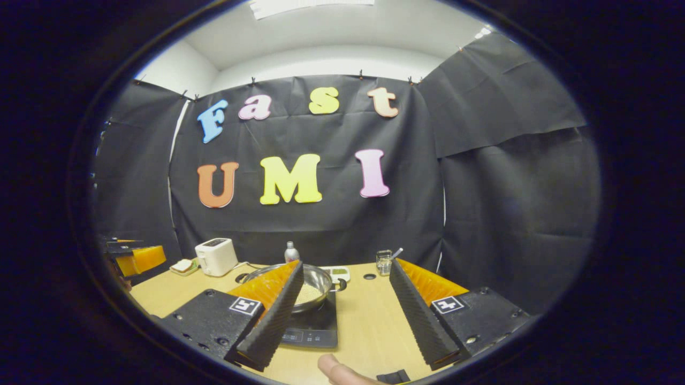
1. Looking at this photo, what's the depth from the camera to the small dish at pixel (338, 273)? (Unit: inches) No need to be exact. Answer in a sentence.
In this image, the depth of the small dish at pixel (338, 273) is roughly 27 in.
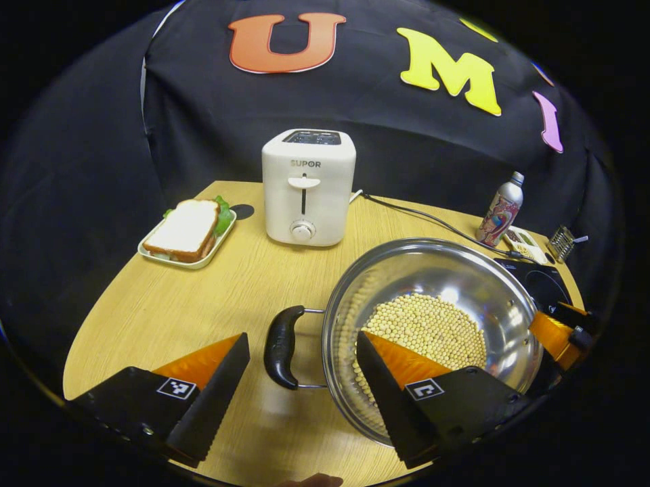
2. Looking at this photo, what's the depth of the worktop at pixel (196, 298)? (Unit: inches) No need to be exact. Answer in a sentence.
In this image, the depth of the worktop at pixel (196, 298) is roughly 9 in.
